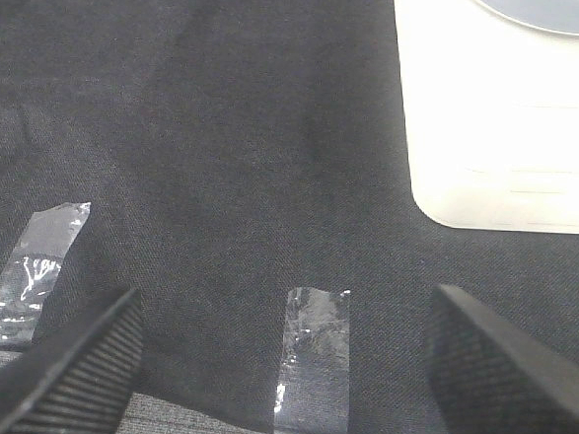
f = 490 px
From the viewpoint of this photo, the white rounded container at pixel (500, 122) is 27.6cm away.
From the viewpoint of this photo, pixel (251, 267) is 36.6cm away.
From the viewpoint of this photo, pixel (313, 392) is 32.2cm away.
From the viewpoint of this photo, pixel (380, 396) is 32.0cm away.
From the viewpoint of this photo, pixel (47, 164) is 41.6cm away.
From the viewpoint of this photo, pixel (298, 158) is 41.7cm away.
